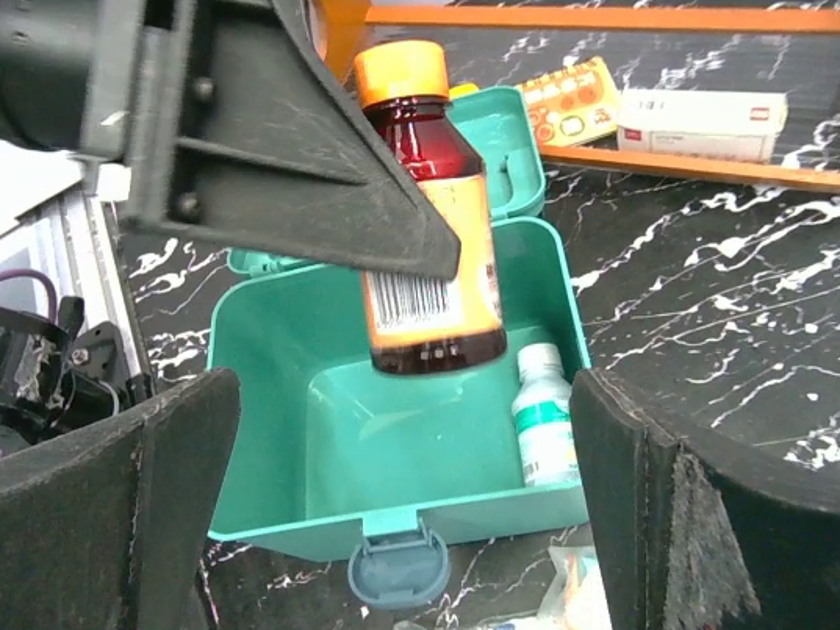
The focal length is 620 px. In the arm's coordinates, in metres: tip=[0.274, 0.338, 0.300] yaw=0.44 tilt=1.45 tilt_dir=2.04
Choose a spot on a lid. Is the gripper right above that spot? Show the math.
Lid: pixel (542, 357)
Where the gripper would land: (537, 571)
Error right in the picture ~ 0.020 m
Error up in the picture ~ 0.122 m
Picture right, in the arm's axes = (cos(yaw), sin(yaw)) = (cos(0.44), sin(0.44)) = (0.905, 0.426)
Picture up, in the arm's axes = (-sin(yaw), cos(yaw)) = (-0.426, 0.905)
Move = error right * picture right + error up * picture up = 0.020 * (0.905, 0.426) + 0.122 * (-0.426, 0.905) = (-0.034, 0.119) m
Goal = tip + move = (0.274, 0.338) + (-0.034, 0.119) = (0.240, 0.457) m
Length of the move = sqrt((-0.034)**2 + 0.119**2) = 0.124 m
Lined up (within 0.02 m)? 0.124 >= 0.02, so no
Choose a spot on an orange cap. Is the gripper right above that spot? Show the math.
Orange cap: pixel (407, 68)
Where the gripper would land: (537, 571)
Error right in the picture ~ 0.005 m, ignoring height (the point only appears left of the landing spot because of the viewpoint)
Error up in the picture ~ 0.091 m
Picture right, in the arm's axes = (cos(yaw), sin(yaw)) = (cos(0.44), sin(0.44)) = (0.905, 0.426)
Picture up, in the arm's axes = (-sin(yaw), cos(yaw)) = (-0.426, 0.905)
Move = error right * picture right + error up * picture up = 0.005 * (0.905, 0.426) + 0.091 * (-0.426, 0.905) = (-0.034, 0.084) m
Goal = tip + move = (0.274, 0.338) + (-0.034, 0.084) = (0.240, 0.422) m
Length of the move = sqrt((-0.034)**2 + 0.084**2) = 0.091 m
Lined up (within 0.02 m)? 0.091 >= 0.02, so no
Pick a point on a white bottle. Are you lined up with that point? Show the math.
White bottle: pixel (542, 421)
Where the gripper would land: (537, 571)
Error right in the picture ~ 0.016 m
Error up in the picture ~ 0.076 m
Picture right, in the arm's axes = (cos(yaw), sin(yaw)) = (cos(0.44), sin(0.44)) = (0.905, 0.426)
Picture up, in the arm's axes = (-sin(yaw), cos(yaw)) = (-0.426, 0.905)
Move = error right * picture right + error up * picture up = 0.016 * (0.905, 0.426) + 0.076 * (-0.426, 0.905) = (-0.018, 0.076) m
Goal = tip + move = (0.274, 0.338) + (-0.018, 0.076) = (0.256, 0.414) m
Length of the move = sqrt((-0.018)**2 + 0.076**2) = 0.078 m
Lined up (within 0.02 m)? 0.078 >= 0.02, so no
